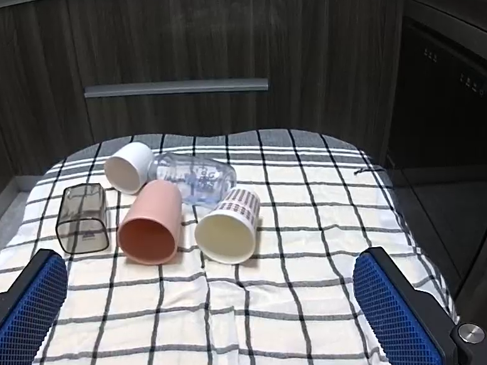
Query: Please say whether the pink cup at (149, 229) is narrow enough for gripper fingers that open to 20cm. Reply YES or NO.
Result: YES
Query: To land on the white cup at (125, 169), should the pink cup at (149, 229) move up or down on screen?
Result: up
